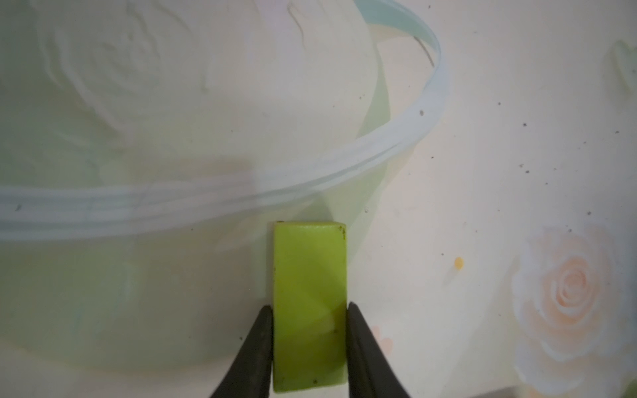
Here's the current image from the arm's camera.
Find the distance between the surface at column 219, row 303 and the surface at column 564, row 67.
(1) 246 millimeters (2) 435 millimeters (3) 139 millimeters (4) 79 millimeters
(1) 246 millimeters
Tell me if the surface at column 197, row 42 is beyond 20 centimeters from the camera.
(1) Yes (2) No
(2) No
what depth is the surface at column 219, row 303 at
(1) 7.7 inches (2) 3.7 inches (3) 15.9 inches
(2) 3.7 inches
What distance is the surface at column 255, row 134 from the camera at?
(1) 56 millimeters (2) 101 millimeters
(2) 101 millimeters
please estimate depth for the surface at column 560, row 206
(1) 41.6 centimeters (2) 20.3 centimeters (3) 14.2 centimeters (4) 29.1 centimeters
(3) 14.2 centimeters
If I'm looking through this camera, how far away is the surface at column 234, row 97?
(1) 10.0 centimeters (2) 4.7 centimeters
(1) 10.0 centimeters
